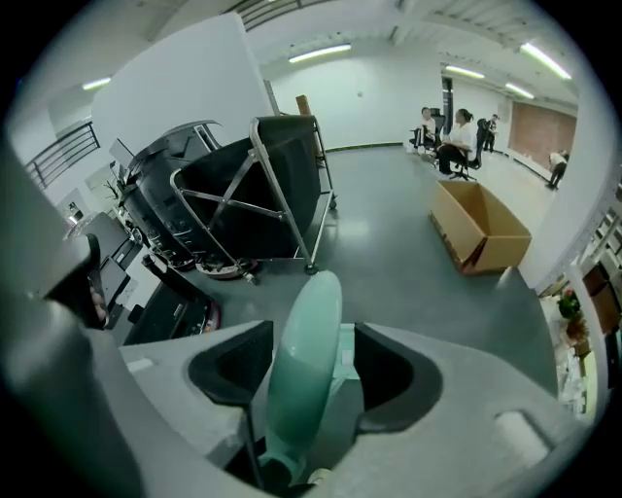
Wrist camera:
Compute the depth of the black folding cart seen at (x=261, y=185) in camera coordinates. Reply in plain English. The camera depth at the black folding cart seen at (x=261, y=185) is 0.45 meters.
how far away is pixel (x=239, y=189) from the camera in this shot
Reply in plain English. The camera sees pixel (x=239, y=189) at a depth of 0.47 meters.
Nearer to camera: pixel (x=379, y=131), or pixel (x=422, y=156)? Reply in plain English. From the camera's viewpoint, the closer of pixel (x=379, y=131) and pixel (x=422, y=156) is pixel (x=422, y=156).
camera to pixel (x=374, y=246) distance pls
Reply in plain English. The distance between the lens and pixel (x=374, y=246) is 0.94 meters.
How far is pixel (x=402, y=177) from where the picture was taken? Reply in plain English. Measured from the camera, pixel (x=402, y=177) is 1.58 meters away.
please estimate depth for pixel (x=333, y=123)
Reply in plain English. By my estimate, pixel (x=333, y=123) is 2.72 meters from the camera.
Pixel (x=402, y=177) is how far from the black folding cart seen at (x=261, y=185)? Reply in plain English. A string stretched from the black folding cart seen at (x=261, y=185) to pixel (x=402, y=177) would measure 1.87 meters.
